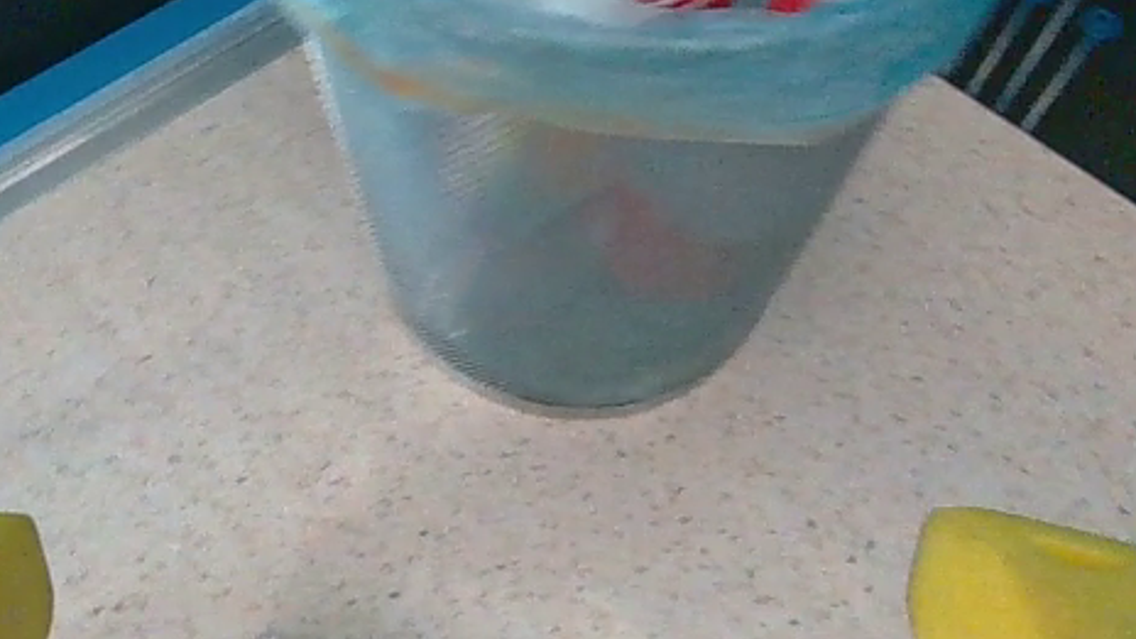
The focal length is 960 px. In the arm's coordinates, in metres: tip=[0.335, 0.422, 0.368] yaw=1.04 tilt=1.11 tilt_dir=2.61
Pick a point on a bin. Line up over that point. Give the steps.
Bin: pixel (581, 243)
Spot straight below the gripper: below the image
Offset right in the image ~ 0.036 m
Offset up in the image ~ 0.154 m
Image right, in the arm's axes = (cos(yaw), sin(yaw)) = (cos(1.04), sin(1.04)) = (0.506, 0.862)
Image up, in the arm's axes = (-sin(yaw), cos(yaw)) = (-0.862, 0.506)
Move = offset right * image right + offset up * image up = 0.036 * (0.506, 0.862) + 0.154 * (-0.862, 0.506) = (-0.115, 0.109) m
Goal = tip + move = (0.335, 0.422) + (-0.115, 0.109) = (0.220, 0.531) m
Distance to move = sqrt((-0.115)**2 + 0.109**2) = 0.158 m
Already lined up (within 0.02 m)? 0.158 >= 0.02, so no
